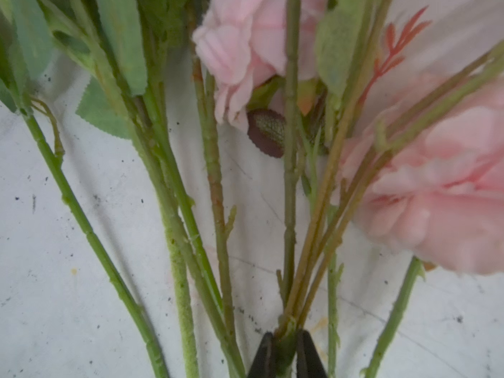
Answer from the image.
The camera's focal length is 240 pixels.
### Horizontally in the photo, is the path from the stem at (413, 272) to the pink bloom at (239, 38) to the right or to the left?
Left

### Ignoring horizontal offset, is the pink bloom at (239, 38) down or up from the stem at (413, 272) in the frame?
Up

